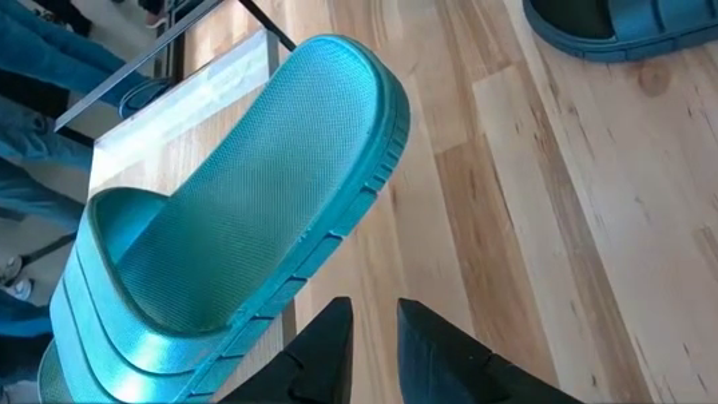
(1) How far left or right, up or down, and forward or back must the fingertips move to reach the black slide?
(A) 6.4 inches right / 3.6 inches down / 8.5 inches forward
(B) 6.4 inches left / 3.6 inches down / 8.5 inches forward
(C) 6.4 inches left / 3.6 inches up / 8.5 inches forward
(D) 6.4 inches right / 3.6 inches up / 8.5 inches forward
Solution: D
